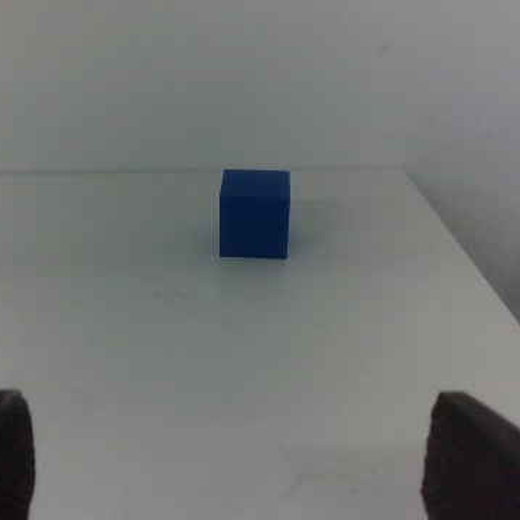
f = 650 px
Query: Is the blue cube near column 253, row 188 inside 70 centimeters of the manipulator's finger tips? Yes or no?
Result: yes
